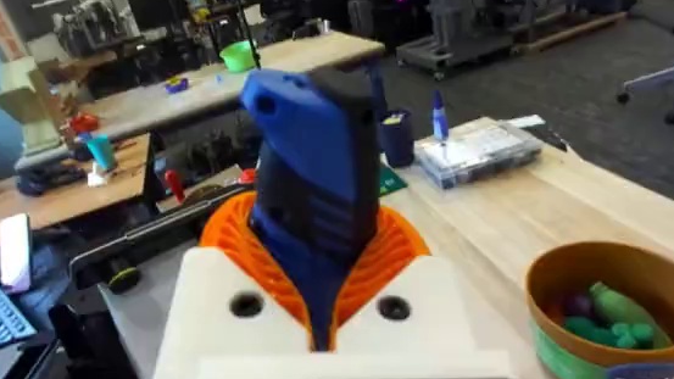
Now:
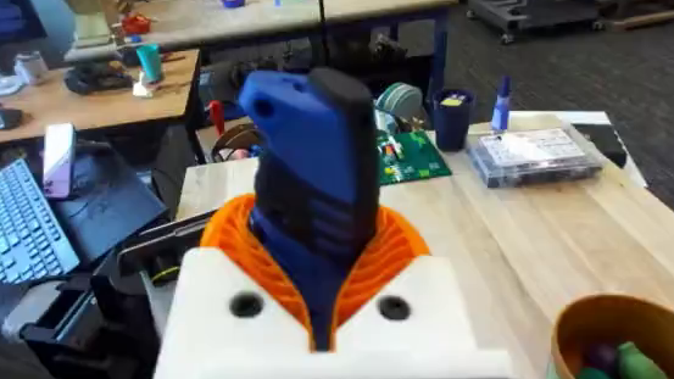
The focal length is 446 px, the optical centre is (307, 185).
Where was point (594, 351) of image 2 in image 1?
[571, 302]
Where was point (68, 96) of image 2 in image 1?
[22, 201]
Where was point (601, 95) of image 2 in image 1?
[533, 107]
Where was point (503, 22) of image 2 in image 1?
[432, 62]
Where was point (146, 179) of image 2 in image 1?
hidden
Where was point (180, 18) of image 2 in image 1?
[128, 111]
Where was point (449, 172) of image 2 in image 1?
[404, 184]
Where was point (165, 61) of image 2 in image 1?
[117, 150]
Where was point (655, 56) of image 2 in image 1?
[571, 67]
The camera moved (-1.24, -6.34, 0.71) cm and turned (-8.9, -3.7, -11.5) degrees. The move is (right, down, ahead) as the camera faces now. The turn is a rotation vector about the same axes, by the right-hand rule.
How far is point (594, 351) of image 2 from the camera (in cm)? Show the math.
Same point in image 1: (571, 302)
Lens distortion: small
Corrected for the turn = (571, 302) rotated by (8.9, 3.7, 11.5) degrees = (578, 286)
Shift in y = 286 − 351 = -65 px
Pixels from centre = 286 − 185 = 101 px
Depth = (focal length × move down − pixels from centre × move ahead) ÷ shift = (446 × (-6.34) − 101 × 0.71) ÷ (-65) = (-2827.64 − 71.71) ÷ (-65) = -2899.35 ÷ (-65) = 44.6 cm
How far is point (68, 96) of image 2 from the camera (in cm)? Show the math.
Same point in image 1: (22, 201)
Lens distortion: small
Corrected for the turn = (22, 201) rotated by (8.9, 3.7, 11.5) degrees = (66, 79)
Shift in y = 79 − 96 = -17 px
Pixels from centre = 79 − 185 = -106 px
Depth = (focal length × move down − pixels from centre × move ahead) ÷ shift = (446 × (-6.34) − (-106) × 0.71) ÷ (-17) = (-2827.64 − (-75.26)) ÷ (-17) = -2752.38 ÷ (-17) = 161.9 cm
